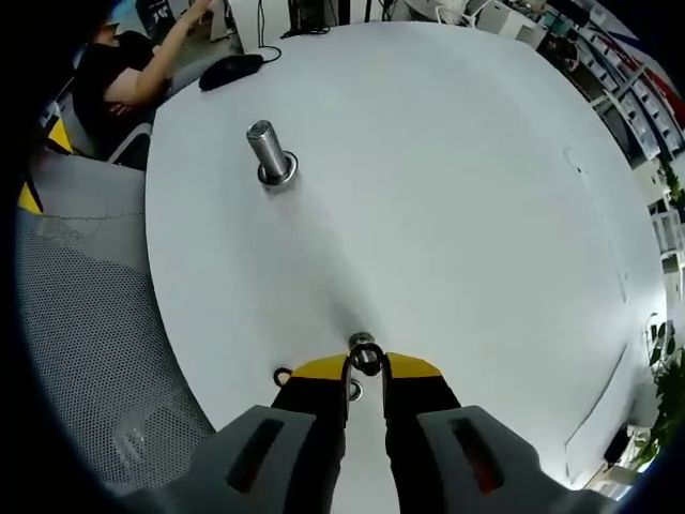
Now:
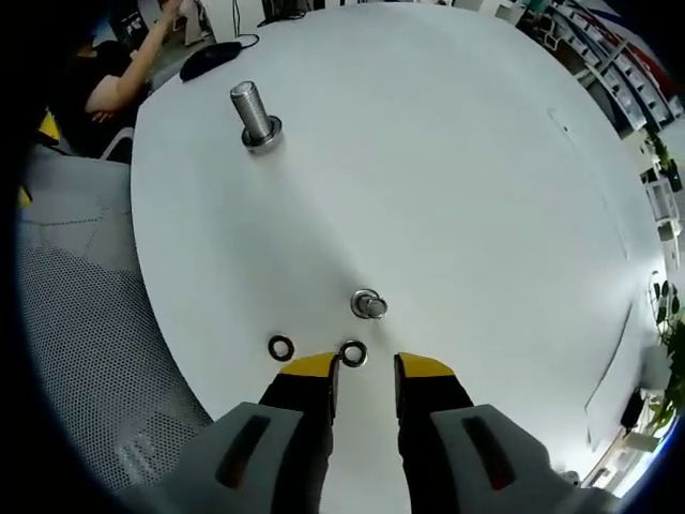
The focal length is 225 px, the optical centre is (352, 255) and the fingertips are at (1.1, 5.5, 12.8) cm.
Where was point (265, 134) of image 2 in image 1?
[282, 173]
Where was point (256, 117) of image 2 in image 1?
[273, 157]
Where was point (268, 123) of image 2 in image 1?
[284, 162]
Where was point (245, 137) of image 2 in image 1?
[261, 173]
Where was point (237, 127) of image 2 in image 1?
[252, 159]
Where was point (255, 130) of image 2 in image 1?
[271, 168]
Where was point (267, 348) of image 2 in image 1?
[271, 377]
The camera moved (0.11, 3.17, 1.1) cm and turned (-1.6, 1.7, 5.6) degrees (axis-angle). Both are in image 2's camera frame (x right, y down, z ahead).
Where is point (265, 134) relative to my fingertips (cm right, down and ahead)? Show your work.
Same point in image 1: (282, 173)
Lens distortion: too large to triangulate
Depth by eye: about 15.1 cm
Right of the camera: about -6.9 cm
Down from the camera: about -9.7 cm
Offset = (right, down, depth) - fingertips = (-6.9, -9.7, 15.1) - (1.1, 5.5, 12.8) = (-8.0, -15.2, 2.3) cm
Would the fingertips close on that exact spot? no
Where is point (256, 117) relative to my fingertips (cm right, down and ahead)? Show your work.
Same point in image 1: (273, 157)
Lens distortion: too large to triangulate
Depth by eye: about 13.3 cm
Right of the camera: about -7.2 cm
Down from the camera: about -10.3 cm
Offset = (right, down, depth) - fingertips = (-7.2, -10.3, 13.3) - (1.1, 5.5, 12.8) = (-8.3, -15.8, 0.5) cm
Would the fingertips close on that exact spot? no
